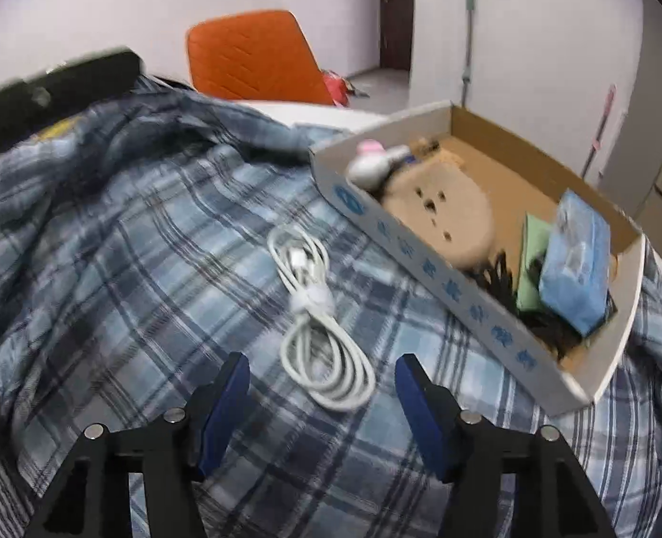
1. Which lies at the greater depth: pixel x=275, y=416 or pixel x=493, y=117?
(A) pixel x=275, y=416
(B) pixel x=493, y=117
B
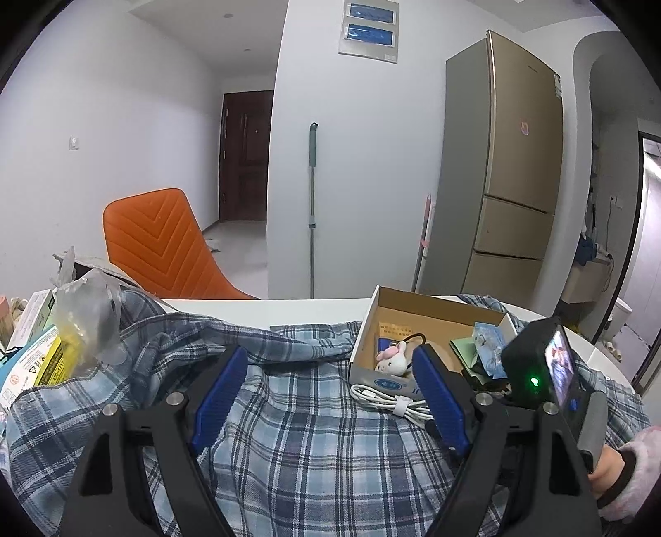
2. Which lies at the greater depth: pixel x=371, y=356 or pixel x=250, y=472?
(A) pixel x=250, y=472
(B) pixel x=371, y=356
B
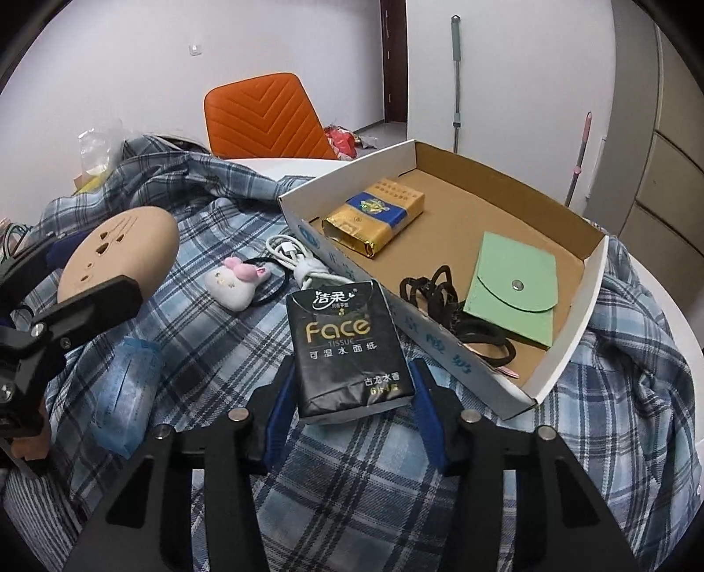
3. Which lies at the greater depth: pixel x=335, y=137 or pixel x=390, y=371?
(A) pixel x=390, y=371
(B) pixel x=335, y=137
B
